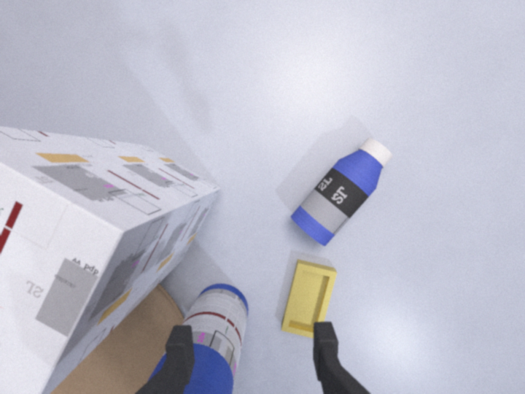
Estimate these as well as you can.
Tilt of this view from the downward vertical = 7°
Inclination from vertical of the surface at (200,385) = 24°
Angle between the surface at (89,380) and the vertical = 90°
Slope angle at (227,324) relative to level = 90°
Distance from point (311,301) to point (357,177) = 5.7 inches
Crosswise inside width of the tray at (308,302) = 1.1 inches
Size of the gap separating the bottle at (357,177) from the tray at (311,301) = 1.1 inches
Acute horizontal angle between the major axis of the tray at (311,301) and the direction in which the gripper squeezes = 76°
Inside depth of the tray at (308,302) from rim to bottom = 0.3 inches
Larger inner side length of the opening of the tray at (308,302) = 2.5 inches
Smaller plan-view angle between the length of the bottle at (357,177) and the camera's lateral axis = 51°
